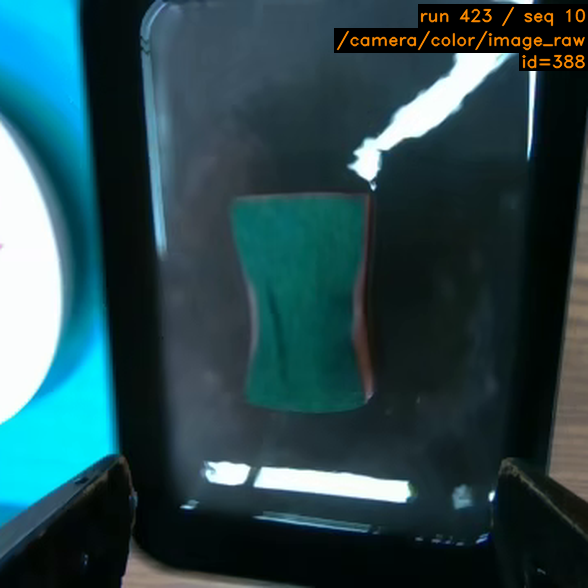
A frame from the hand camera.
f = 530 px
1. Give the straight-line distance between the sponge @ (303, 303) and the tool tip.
around 6.2 inches
